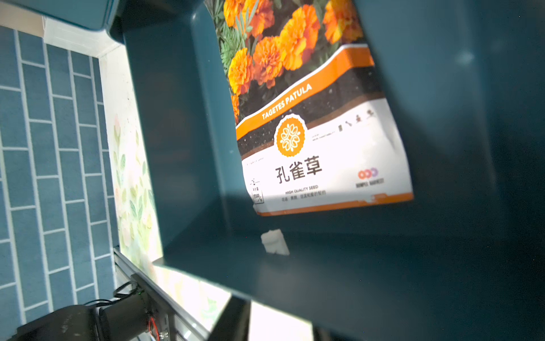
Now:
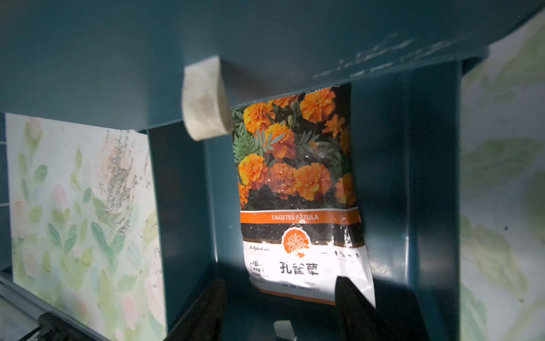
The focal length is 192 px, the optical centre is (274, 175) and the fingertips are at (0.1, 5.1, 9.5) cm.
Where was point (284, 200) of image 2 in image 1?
[272, 88]
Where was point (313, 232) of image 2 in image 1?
[307, 110]
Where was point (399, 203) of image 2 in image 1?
[439, 9]
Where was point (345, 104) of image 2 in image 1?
out of view
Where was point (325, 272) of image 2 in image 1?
[329, 164]
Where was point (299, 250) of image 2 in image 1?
[294, 145]
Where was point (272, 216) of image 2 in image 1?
[262, 116]
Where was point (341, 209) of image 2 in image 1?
[337, 52]
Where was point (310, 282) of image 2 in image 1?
[312, 185]
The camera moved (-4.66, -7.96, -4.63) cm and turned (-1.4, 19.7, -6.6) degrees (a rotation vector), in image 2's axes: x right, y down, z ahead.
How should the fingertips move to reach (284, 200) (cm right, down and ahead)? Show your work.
Same point in image 1: (272, 88)
Lens distortion: small
Corrected for the turn = (272, 88) rotated by (1.4, -19.7, 6.6) degrees = (214, 74)
Disparity in y = 74 - 200 = -126 px
Pixels from centre = 74 - 175 = -101 px
Depth = (focal length · move down - pixels from centre · move ahead) / disparity = (192 · (-7.96) - (-101) · (-4.63)) / (-126) = (-1528.32 - 467.63) / (-126) = -1995.95 / (-126) = 15.8 cm
Right of the camera ≈ 0.8 cm
Down from the camera ≈ 1.9 cm
From the fingertips = (right, down, depth) - fingertips = (0.8, 1.9, 15.8) - (0.1, 5.1, 9.5) = (0.7, -3.2, 6.3) cm
Between the fingers? no
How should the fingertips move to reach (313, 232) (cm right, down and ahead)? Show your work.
Same point in image 1: (307, 110)
Lens distortion: small
Corrected for the turn = (307, 110) rotated by (1.4, -19.7, 6.6) degrees = (248, 106)
Disparity in y = 106 - 232 = -126 px
Pixels from centre = 106 - 175 = -69 px
Depth = (focal length · move down - pixels from centre · move ahead) / disparity = (192 · (-7.96) - (-69) · (-4.63)) / (-126) = (-1528.32 - 319.47) / (-126) = -1847.79 / (-126) = 14.7 cm
Right of the camera ≈ 3.0 cm
Down from the camera ≈ 4.0 cm
From the fingertips = (right, down, depth) - fingertips = (3.0, 4.0, 14.7) - (0.1, 5.1, 9.5) = (2.9, -1.1, 5.2) cm
Between the fingers? no
